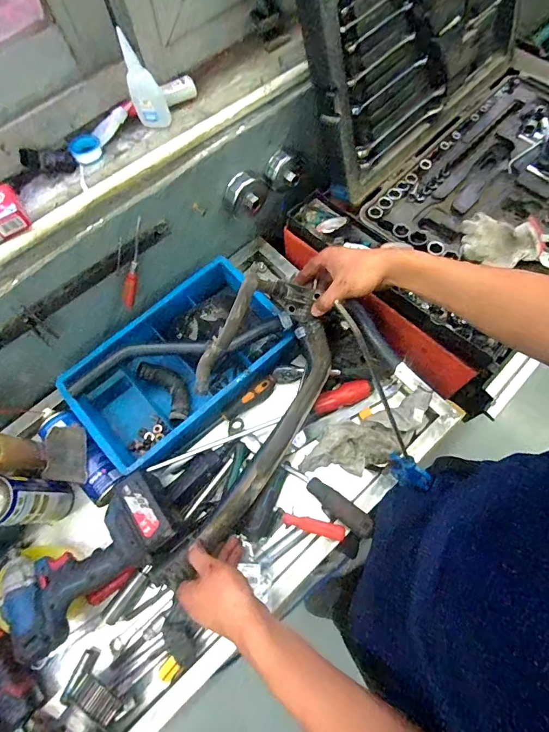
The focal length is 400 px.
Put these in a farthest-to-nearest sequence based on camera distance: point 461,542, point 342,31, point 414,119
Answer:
point 414,119 → point 342,31 → point 461,542

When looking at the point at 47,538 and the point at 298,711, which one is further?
the point at 47,538

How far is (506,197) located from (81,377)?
81.1 cm

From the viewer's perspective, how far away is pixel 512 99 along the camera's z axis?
0.823 meters

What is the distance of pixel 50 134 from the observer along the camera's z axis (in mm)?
522

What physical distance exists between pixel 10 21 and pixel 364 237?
3.905 feet

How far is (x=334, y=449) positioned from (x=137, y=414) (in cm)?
34.8

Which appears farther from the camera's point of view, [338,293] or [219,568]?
[338,293]

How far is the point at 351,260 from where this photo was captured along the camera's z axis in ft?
1.807

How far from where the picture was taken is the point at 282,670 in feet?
1.334

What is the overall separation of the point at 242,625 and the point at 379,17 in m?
0.816

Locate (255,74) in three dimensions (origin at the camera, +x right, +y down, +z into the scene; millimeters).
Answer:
(-28, -424, 582)

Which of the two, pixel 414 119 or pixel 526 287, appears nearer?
pixel 526 287

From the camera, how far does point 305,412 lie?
0.606 metres

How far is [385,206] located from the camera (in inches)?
28.27

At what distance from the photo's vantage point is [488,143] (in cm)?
78.7

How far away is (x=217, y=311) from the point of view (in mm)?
664

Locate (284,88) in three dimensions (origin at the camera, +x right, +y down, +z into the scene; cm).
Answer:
(1.5, -40.9, 59.0)

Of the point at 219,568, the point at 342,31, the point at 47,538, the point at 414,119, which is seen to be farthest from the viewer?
the point at 414,119

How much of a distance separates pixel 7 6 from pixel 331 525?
1504 millimetres

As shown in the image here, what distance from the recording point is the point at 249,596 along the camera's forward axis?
0.459 meters

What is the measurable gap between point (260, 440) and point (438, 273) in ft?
1.231

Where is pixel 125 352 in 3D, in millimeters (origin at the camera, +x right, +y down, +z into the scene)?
(-233, -22, 626)
